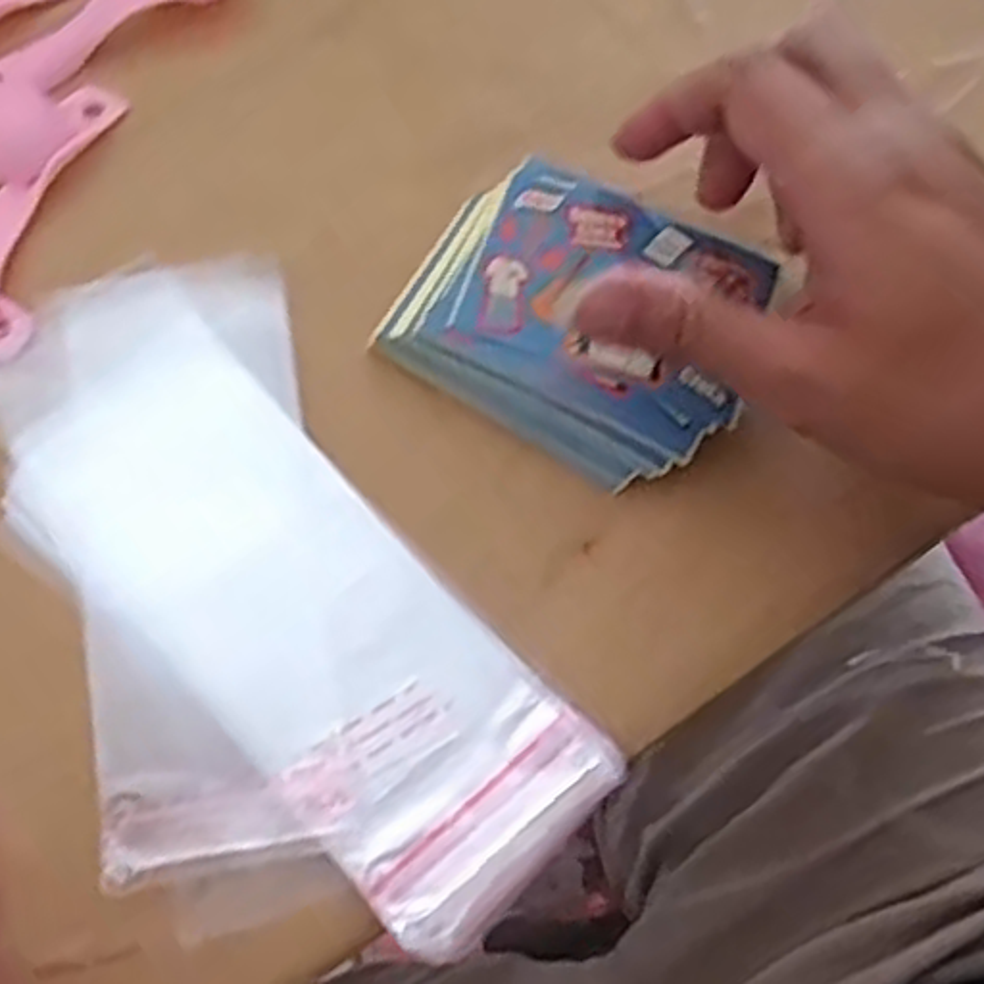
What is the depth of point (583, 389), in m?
0.339
